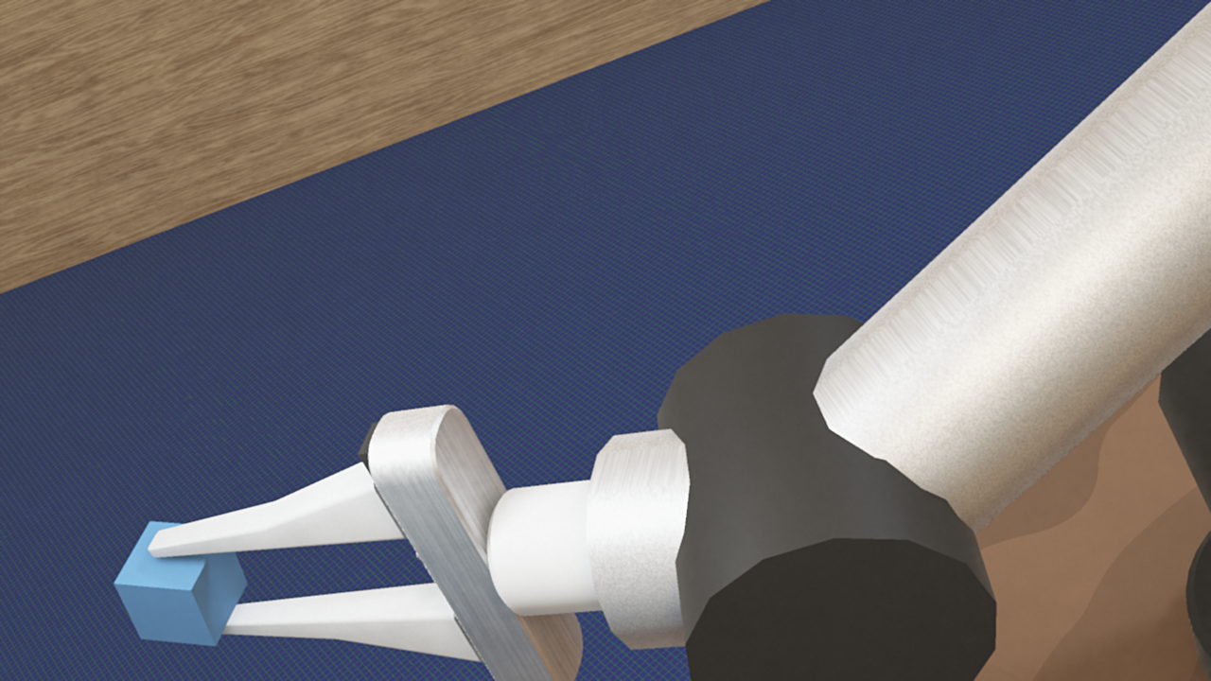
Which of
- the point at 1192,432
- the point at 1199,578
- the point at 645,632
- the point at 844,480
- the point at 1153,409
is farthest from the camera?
the point at 1153,409

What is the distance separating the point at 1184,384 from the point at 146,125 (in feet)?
7.791

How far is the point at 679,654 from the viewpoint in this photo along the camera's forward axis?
181.2cm

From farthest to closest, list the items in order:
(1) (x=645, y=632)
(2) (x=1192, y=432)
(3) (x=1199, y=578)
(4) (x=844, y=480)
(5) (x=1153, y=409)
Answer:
(5) (x=1153, y=409) > (3) (x=1199, y=578) > (2) (x=1192, y=432) > (1) (x=645, y=632) > (4) (x=844, y=480)

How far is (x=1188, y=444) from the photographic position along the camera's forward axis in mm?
697

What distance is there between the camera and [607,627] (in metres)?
1.879

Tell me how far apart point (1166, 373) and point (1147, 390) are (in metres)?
0.195

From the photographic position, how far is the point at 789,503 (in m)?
0.524

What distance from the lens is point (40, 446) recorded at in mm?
2586

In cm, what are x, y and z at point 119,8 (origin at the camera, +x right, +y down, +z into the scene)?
(-77.9, -53.2, 267.6)

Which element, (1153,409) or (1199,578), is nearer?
(1199,578)

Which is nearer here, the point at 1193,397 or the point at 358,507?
the point at 358,507

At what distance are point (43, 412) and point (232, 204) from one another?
50.4 centimetres

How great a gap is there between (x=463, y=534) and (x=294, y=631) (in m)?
0.120

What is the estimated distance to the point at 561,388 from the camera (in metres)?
2.219

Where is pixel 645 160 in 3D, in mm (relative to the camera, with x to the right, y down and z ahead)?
(61, -275, 2544)

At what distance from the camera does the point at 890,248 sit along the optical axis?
2.179 meters

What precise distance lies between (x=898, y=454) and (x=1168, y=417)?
0.777 ft

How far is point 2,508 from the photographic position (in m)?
2.501

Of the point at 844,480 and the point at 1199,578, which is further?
the point at 1199,578

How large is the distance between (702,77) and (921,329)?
2.158 meters

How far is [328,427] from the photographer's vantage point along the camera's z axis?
2.346 meters

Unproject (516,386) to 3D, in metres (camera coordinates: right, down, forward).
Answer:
(-0.121, 0.062, 2.258)
